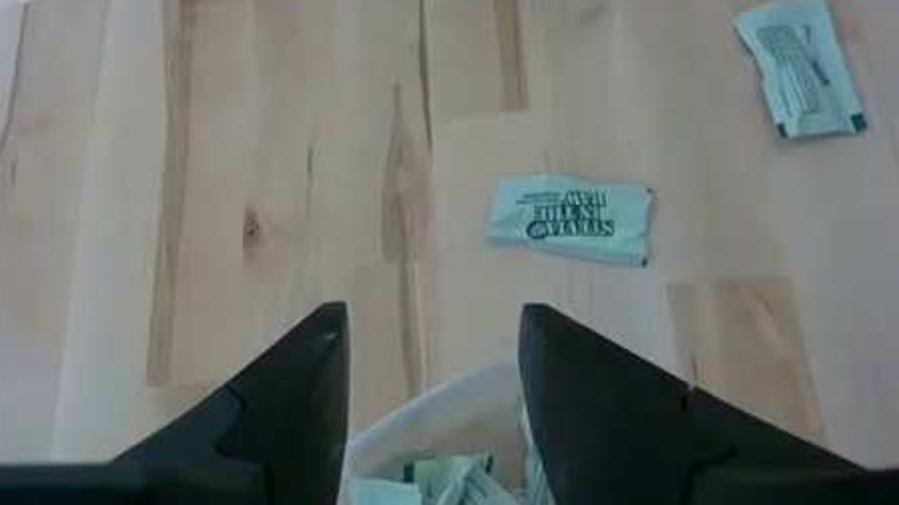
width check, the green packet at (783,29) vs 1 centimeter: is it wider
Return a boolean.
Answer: true
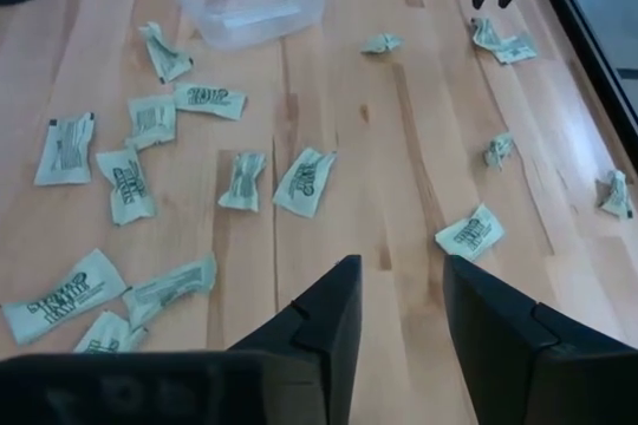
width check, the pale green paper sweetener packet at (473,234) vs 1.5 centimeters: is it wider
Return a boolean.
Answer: true
